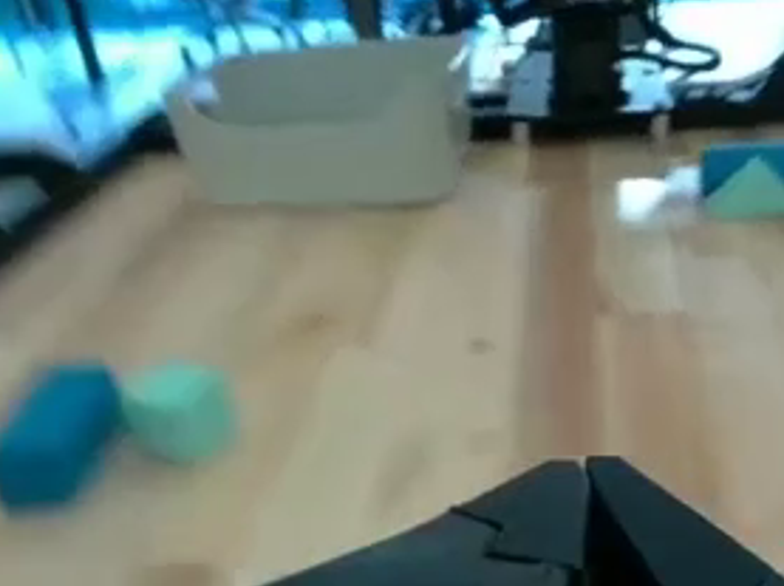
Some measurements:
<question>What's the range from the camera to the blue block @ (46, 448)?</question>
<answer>The depth is 0.346 metres.</answer>
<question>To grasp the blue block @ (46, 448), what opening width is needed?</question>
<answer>Close to 0.038 metres.</answer>
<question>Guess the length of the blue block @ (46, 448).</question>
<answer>It's about 0.066 metres long.</answer>
